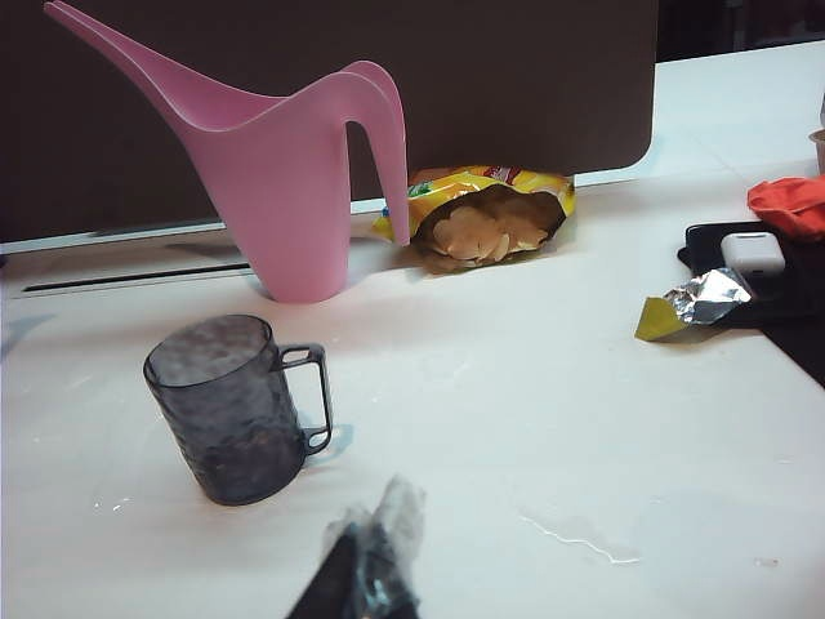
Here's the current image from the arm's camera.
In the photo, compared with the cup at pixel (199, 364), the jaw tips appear lower.
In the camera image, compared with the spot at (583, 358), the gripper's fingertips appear lower.
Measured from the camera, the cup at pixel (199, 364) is 15 inches away.
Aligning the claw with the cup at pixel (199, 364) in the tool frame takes 5 inches to the left and 6 inches down.
